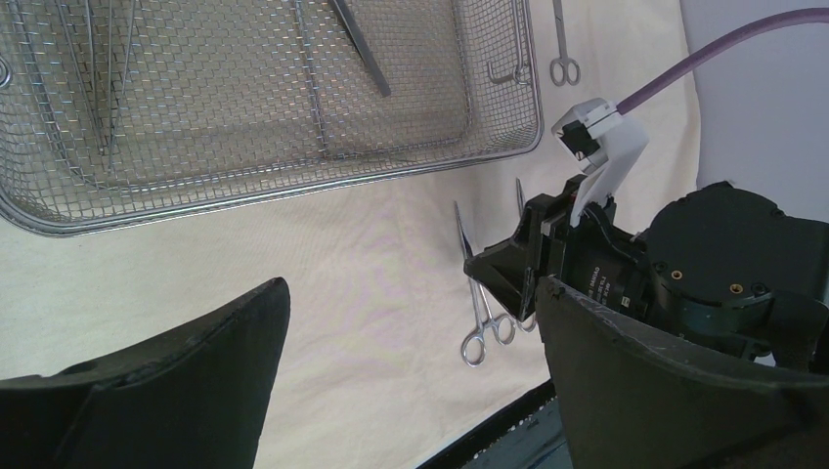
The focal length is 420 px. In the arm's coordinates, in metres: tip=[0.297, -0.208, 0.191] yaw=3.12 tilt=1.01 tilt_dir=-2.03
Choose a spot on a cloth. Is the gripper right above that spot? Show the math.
Cloth: at (378, 398)
Spot straight below the gripper: (273, 259)
Error right in the picture ≈ 0.086 m
Error up in the picture ≈ -0.119 m
Picture right, in the arm's axes = (cos(yaw), sin(yaw)) = (cos(3.12), sin(3.12)) = (-1.000, 0.022)
Picture up, in the arm's axes = (-sin(yaw), cos(yaw)) = (-0.022, -1.000)
Move = error right × picture right + error up × picture up = 0.086 × (-1.000, 0.022) + (-0.119) × (-0.022, -1.000) = (-0.083, 0.121) m
Target = tip + move = (0.297, -0.208) + (-0.083, 0.121) = (0.214, -0.087) m
Length of the move = √((-0.083)² + 0.121²) = 0.147 m
Lined up (within 0.02 m)? 0.147 ≥ 0.02, so no
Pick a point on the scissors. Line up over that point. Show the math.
Scissors: at (493, 322)
Spot straight below the gripper: (273, 259)
Error right in the picture ≈ 0.215 m
Error up in the picture ≈ -0.071 m
Picture right, in the arm's axes = (cos(yaw), sin(yaw)) = (cos(3.12), sin(3.12)) = (-1.000, 0.022)
Picture up, in the arm's axes = (-sin(yaw), cos(yaw)) = (-0.022, -1.000)
Move = error right × picture right + error up × picture up = 0.215 × (-1.000, 0.022) + (-0.071) × (-0.022, -1.000) = (-0.213, 0.076) m
Target = tip + move = (0.297, -0.208) + (-0.213, 0.076) = (0.084, -0.132) m
Length of the move = √((-0.213)² + 0.076²) = 0.226 m
Already lined up (within 0.02 m)? 0.226 ≥ 0.02, so no
